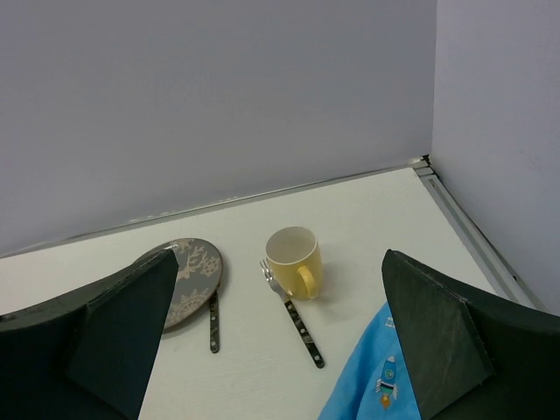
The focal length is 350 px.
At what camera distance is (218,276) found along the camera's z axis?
61.2 cm

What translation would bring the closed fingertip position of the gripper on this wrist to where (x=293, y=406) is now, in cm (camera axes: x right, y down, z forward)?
(2.1, 22.8, 28.1)

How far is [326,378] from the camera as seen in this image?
44.7cm

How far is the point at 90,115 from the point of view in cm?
67.4

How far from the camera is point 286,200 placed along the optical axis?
0.762 metres

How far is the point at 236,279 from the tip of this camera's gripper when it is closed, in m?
0.486

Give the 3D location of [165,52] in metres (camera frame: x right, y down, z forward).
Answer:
(-0.198, -0.280, 0.611)

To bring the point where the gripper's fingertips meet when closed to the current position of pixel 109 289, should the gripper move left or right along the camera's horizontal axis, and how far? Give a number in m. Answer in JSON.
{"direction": "left", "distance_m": 0.047}

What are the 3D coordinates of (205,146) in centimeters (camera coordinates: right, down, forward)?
(-15.4, -13.3, 74.1)

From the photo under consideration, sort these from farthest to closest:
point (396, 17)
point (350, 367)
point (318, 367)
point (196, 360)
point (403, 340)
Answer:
point (396, 17) → point (196, 360) → point (318, 367) → point (350, 367) → point (403, 340)

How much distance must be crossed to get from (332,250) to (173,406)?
0.344 m

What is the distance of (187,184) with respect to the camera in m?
0.802

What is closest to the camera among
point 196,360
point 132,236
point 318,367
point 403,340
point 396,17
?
point 403,340

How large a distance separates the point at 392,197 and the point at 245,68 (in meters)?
0.379

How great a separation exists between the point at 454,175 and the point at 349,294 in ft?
1.163

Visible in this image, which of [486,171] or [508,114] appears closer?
[508,114]

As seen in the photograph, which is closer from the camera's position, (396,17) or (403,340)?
(403,340)

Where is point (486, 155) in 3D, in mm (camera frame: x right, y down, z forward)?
(342, -87, 559)

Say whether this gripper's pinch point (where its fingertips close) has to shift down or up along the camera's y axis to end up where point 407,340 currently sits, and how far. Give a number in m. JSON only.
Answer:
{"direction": "down", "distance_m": 0.025}

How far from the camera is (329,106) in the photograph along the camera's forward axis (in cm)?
70.3

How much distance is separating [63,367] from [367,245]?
0.574 meters

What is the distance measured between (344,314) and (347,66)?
1.483 ft

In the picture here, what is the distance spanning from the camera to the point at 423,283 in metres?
0.104

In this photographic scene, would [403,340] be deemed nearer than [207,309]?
Yes

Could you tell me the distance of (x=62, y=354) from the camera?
0.241 feet

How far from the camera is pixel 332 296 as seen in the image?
54.4 centimetres

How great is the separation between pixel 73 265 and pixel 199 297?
14.33 inches
